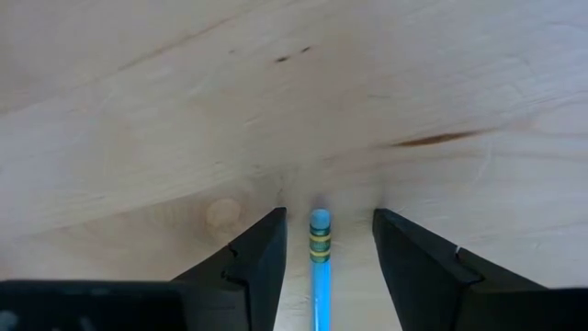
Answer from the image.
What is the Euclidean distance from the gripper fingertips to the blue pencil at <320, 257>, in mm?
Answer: 15 mm.
